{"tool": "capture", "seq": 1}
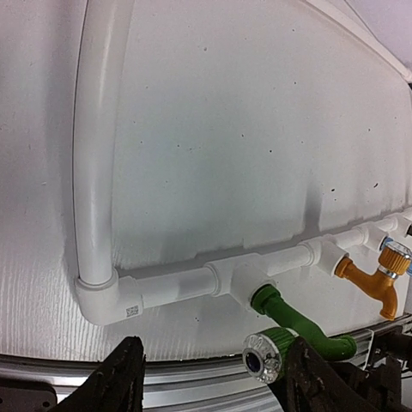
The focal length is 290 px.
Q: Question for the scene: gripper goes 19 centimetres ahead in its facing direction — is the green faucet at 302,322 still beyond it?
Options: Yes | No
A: No
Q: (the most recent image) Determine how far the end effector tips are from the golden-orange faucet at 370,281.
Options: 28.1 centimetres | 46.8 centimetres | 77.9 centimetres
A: 28.1 centimetres
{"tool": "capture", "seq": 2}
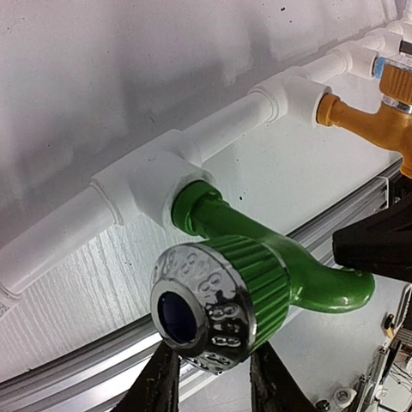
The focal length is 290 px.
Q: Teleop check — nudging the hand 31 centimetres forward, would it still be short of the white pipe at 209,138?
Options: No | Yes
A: No
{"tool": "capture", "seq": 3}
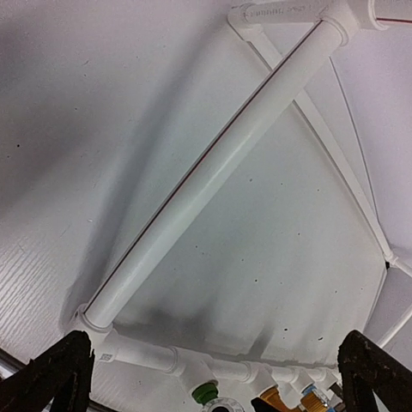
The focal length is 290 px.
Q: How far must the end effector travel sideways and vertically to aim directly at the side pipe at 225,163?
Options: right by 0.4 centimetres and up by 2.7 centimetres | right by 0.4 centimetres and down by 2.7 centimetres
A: right by 0.4 centimetres and up by 2.7 centimetres
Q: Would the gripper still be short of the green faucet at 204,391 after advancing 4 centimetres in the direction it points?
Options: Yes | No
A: Yes
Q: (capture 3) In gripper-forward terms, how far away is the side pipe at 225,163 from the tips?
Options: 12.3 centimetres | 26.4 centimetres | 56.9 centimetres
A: 12.3 centimetres
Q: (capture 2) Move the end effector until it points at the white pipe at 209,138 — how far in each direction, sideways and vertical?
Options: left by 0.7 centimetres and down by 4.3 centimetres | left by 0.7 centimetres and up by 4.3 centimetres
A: left by 0.7 centimetres and up by 4.3 centimetres
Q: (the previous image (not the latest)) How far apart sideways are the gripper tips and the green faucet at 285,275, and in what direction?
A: Right by 1.9 centimetres
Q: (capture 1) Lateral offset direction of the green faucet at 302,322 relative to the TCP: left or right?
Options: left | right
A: right
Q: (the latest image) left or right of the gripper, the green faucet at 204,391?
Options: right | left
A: left
